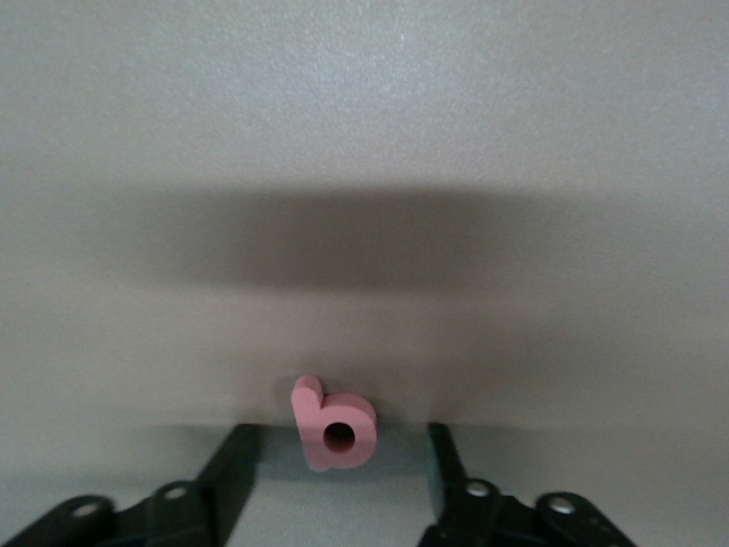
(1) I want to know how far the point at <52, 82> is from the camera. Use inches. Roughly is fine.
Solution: around 5 inches
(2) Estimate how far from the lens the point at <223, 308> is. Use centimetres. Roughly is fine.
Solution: around 13 centimetres
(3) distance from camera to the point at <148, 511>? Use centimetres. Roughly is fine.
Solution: around 11 centimetres
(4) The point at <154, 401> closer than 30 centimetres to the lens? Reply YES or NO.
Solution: YES
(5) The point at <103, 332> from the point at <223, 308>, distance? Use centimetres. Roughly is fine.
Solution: around 4 centimetres
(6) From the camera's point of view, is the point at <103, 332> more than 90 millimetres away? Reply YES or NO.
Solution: YES
